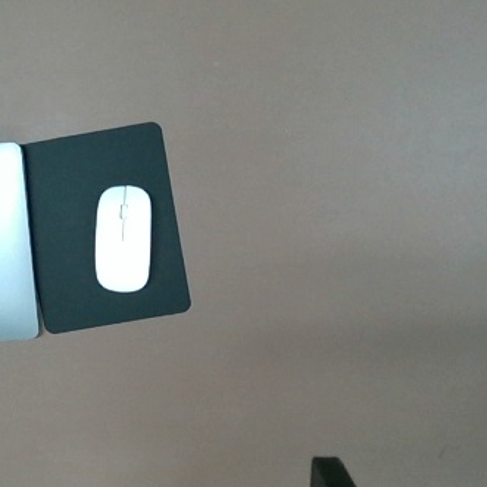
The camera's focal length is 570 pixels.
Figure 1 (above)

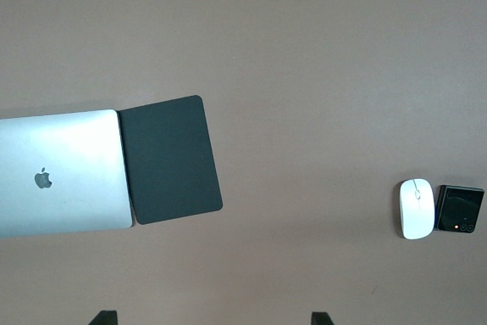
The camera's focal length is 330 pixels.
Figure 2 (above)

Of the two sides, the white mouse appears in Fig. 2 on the right.
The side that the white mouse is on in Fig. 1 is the left.
